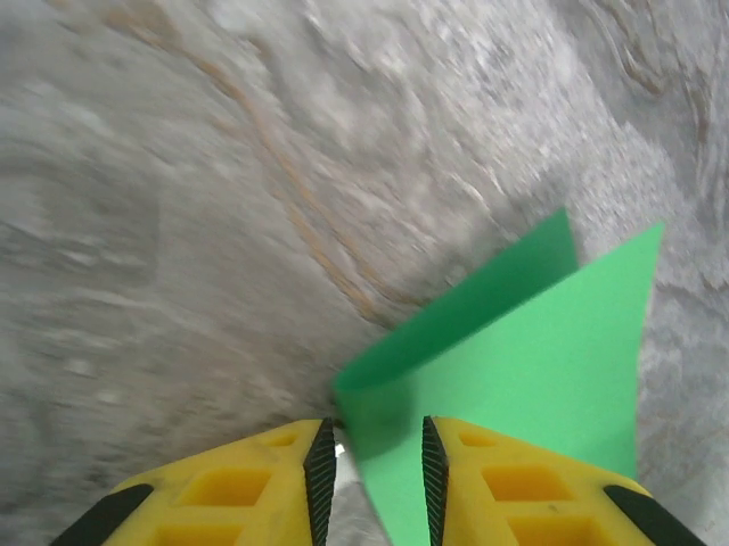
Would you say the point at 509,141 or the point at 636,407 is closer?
the point at 509,141

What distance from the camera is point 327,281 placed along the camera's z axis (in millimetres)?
93

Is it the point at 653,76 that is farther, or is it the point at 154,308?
the point at 653,76

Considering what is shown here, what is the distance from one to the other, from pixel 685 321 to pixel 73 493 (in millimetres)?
220

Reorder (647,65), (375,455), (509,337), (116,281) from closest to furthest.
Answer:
(116,281) → (375,455) → (509,337) → (647,65)

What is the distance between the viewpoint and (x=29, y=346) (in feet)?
0.215

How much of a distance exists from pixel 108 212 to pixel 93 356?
23 millimetres

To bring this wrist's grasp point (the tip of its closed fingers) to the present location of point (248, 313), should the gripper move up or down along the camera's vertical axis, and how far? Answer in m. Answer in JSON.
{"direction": "up", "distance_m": 0.028}

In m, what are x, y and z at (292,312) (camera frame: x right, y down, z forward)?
(-0.015, 0.008, 0.089)

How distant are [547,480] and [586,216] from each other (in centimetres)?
10.1

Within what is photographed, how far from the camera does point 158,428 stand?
77 millimetres

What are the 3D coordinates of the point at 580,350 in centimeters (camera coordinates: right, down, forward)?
(7.0, 2.6, 14.9)

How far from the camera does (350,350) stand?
9.7cm

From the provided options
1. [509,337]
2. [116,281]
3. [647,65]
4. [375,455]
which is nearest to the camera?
[116,281]

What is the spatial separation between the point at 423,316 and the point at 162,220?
61mm

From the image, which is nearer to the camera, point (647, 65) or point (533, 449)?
point (533, 449)

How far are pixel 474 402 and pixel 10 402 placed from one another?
9.9 centimetres

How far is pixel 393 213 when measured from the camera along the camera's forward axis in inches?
3.95

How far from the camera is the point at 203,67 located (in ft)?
0.249

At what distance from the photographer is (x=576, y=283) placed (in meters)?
0.144

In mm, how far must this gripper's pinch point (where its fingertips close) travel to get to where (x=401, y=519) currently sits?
31

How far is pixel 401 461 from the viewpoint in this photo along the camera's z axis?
107 mm

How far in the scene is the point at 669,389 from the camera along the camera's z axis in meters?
0.188

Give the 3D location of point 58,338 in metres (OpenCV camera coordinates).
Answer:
(-0.048, 0.010, 0.068)

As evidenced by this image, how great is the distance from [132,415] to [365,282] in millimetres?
50

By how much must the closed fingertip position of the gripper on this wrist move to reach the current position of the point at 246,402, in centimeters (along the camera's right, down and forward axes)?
(-2.5, -1.1, -0.8)

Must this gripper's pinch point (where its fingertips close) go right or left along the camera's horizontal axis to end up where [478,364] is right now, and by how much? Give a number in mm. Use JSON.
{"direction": "right", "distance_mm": 28}
